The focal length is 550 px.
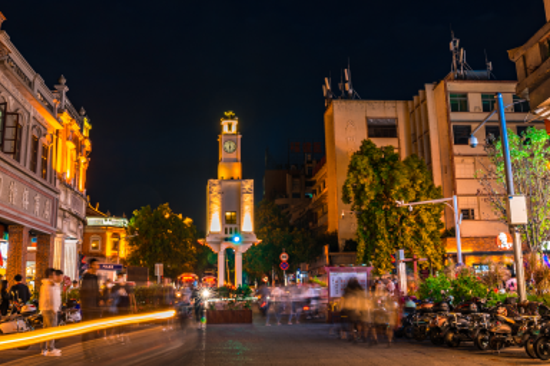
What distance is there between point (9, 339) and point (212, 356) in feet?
19.1

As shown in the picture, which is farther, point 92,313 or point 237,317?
point 237,317

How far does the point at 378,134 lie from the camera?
2477 inches

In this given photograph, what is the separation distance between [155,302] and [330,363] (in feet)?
65.3

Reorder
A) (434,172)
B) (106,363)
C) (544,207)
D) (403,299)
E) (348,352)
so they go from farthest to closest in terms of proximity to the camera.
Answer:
(434,172)
(544,207)
(403,299)
(348,352)
(106,363)

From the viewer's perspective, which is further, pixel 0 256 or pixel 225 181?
pixel 225 181

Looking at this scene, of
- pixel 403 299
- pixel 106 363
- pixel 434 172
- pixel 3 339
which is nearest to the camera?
pixel 3 339

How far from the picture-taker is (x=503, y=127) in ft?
62.9

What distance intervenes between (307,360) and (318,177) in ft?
216

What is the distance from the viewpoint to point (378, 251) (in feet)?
138

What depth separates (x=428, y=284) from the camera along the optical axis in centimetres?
2184

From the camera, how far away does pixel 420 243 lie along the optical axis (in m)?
42.3

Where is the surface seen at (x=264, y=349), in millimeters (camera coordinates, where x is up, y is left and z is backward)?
(-4475, 324, -15360)

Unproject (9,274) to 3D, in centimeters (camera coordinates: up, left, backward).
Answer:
(-421, 1220, -2483)

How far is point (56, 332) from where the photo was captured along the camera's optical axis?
33.7ft

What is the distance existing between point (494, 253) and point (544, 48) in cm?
3878

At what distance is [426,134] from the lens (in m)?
57.6

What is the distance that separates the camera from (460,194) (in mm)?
53458

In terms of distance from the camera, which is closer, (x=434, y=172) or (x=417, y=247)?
(x=417, y=247)

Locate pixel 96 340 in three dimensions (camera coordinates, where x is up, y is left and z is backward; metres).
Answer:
(-5.10, 5.81, -17.93)

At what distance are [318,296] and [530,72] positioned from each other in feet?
64.3

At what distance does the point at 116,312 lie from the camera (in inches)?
582

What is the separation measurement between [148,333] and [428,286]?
430 inches
